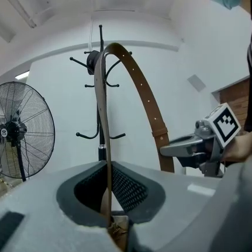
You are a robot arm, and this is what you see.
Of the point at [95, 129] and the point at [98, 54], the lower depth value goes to the point at [98, 54].
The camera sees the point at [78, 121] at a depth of 80.4 centimetres.
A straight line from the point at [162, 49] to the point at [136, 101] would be 93.3 centimetres long.
